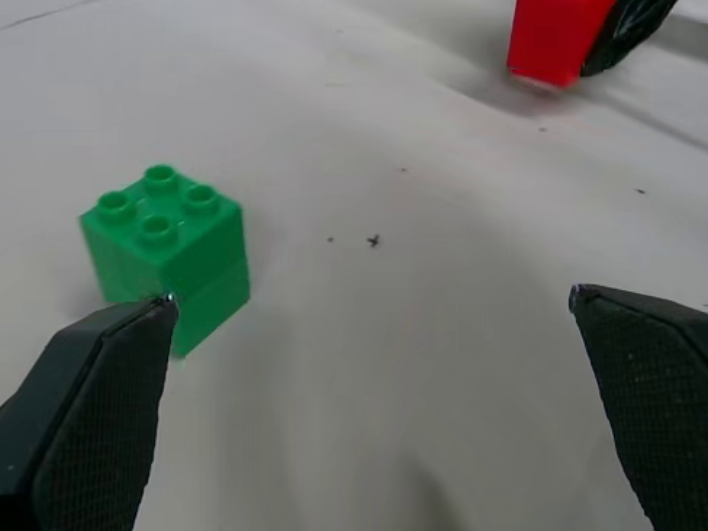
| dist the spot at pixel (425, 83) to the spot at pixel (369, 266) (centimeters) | 13.9 |
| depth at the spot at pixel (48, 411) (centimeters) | 6.0 |
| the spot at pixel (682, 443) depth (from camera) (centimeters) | 7.2 |
